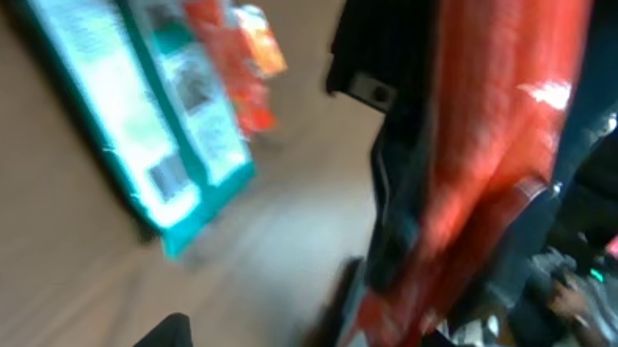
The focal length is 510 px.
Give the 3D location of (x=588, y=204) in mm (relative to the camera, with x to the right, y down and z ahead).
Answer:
(77, 9, 143)

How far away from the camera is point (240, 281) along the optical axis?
453mm

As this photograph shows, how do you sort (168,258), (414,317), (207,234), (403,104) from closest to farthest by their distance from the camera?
1. (414,317)
2. (403,104)
3. (168,258)
4. (207,234)

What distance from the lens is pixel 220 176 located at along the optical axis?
1.366 ft

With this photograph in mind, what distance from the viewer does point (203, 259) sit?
41.8 cm

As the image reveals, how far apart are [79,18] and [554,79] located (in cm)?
31.8

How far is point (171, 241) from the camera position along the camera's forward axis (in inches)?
14.27

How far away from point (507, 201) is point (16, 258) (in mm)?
293

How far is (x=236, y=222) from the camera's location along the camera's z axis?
467 millimetres

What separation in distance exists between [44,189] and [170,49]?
0.140m

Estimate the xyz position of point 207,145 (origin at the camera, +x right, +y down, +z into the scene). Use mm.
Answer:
(-82, -23, 409)

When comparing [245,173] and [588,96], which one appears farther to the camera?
[245,173]

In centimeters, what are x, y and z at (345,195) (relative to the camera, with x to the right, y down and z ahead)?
(4.8, 2.9, 68.5)

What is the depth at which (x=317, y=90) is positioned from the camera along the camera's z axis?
2.263ft

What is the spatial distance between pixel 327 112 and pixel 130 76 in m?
0.378

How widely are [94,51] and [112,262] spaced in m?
0.142

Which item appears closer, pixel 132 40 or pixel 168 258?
pixel 132 40

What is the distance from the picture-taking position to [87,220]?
0.334m

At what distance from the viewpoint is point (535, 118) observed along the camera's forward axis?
0.075m

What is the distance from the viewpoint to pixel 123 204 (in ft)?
1.189

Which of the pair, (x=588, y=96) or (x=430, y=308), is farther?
(x=588, y=96)

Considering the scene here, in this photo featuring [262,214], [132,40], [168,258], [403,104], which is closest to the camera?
[403,104]

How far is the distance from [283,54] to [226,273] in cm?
30.5
